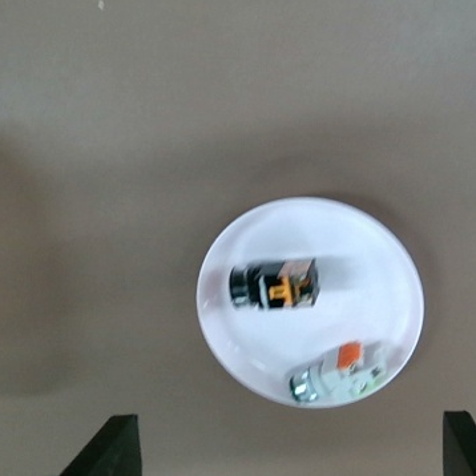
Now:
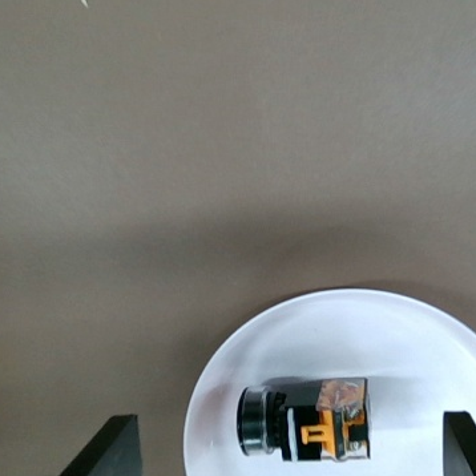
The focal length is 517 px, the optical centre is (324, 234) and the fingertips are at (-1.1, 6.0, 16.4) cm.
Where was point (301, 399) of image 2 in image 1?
[269, 271]
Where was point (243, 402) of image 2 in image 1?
[232, 276]
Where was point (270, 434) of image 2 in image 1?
[251, 294]
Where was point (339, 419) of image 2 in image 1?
[293, 282]
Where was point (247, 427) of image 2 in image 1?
[236, 291]
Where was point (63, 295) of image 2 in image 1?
[107, 211]
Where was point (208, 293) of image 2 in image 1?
[205, 205]
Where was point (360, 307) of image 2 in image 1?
[309, 211]
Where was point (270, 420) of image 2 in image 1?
[250, 286]
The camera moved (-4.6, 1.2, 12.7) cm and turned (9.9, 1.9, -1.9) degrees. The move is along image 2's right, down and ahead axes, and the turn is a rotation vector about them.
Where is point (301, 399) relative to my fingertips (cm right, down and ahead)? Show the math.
In image 1: (269, 271)
Lens distortion: small
Corrected for the turn = (269, 271) rotated by (-9.9, -1.9, 1.9) degrees = (247, 361)
Disparity in x = 247 - 301 = -54 px
Pixels from centre = 247 - 324 = -77 px
Depth = (focal length * move right - pixels from centre * move ahead) / disparity = (517 * (-4.6) - (-77) * 12.7) / (-54) = (-2378.2 - (-977.9)) / (-54) = -1400.3 / (-54) = 25.9 cm
Right of the camera = (x - centre x) * depth / focal length = (301 - 324) * 25.9 / 517 = -1.2 cm
Down from the camera = (y - centre y) * depth / focal length = (399 - 234) * 25.9 / 517 = 8.3 cm
Offset = (right, down, depth) - fingertips = (-1.2, 8.3, 25.9) - (-1.1, 6.0, 16.4) = (-0.1, 2.3, 9.5) cm
Between the fingers? no
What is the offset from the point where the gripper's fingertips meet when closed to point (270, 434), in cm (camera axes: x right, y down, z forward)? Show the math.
In image 1: (251, 294)
Lens distortion: small
Corrected for the turn = (251, 294) rotated by (-9.9, -1.9, 1.9) degrees = (227, 385)
Disparity in y = 385 - 434 = -49 px
Pixels from centre = 385 - 234 = 151 px
Depth = (focal length * move down - pixels from centre * move ahead) / disparity = (517 * 1.2 - 151 * 12.7) / (-49) = (620.4 - 1917.7) / (-49) = -1297.3 / (-49) = 26.5 cm
Right of the camera = (x - centre x) * depth / focal length = (270 - 324) * 26.5 / 517 = -2.8 cm
Down from the camera = (y - centre y) * depth / focal length = (434 - 234) * 26.5 / 517 = 10.3 cm
Offset = (right, down, depth) - fingertips = (-2.8, 10.3, 26.5) - (-1.1, 6.0, 16.4) = (-1.7, 4.3, 10.1) cm
Between the fingers? no
